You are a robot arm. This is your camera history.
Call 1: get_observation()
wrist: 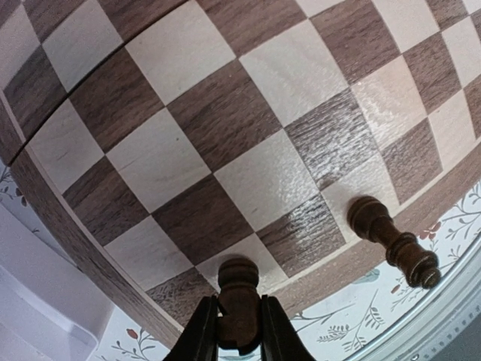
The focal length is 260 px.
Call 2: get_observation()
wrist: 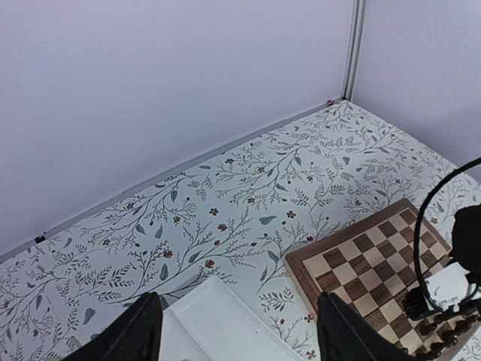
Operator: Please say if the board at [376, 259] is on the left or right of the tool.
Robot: right
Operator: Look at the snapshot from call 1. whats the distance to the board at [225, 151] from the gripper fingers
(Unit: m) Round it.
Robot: 0.06 m
